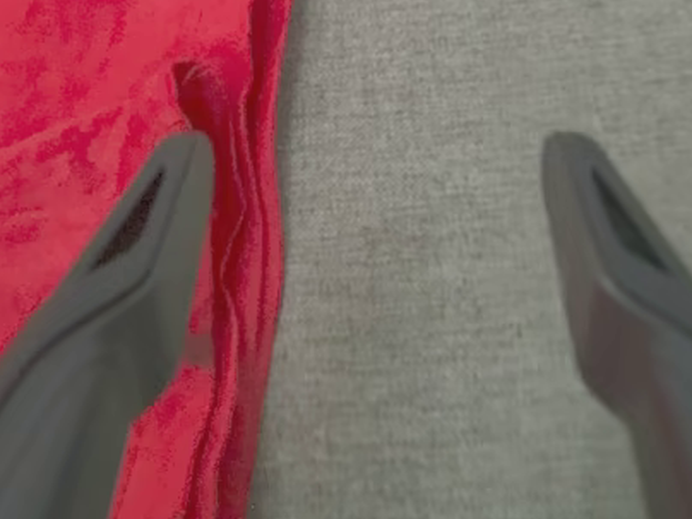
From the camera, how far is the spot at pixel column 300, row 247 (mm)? Roughly 163 mm.
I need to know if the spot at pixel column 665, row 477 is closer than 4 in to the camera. Yes.
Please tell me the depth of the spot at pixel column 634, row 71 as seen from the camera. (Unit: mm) Roughly 163 mm.
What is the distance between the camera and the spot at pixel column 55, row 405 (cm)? Roughly 7.4 cm.
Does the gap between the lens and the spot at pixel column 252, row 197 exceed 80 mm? Yes.
